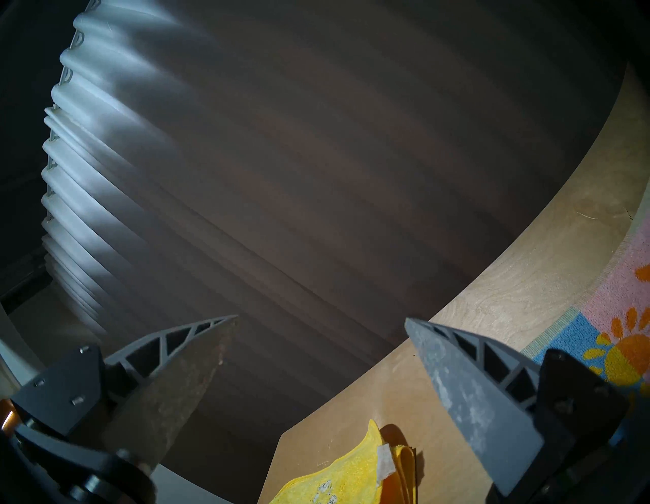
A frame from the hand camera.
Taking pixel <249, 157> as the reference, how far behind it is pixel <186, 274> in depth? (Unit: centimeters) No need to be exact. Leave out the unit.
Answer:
32
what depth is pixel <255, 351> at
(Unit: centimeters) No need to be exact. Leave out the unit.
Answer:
135
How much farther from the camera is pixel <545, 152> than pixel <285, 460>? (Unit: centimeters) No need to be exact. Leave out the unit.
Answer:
13
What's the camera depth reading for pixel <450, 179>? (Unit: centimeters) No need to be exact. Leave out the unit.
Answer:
79
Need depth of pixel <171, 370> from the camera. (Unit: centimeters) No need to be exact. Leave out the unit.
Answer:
7
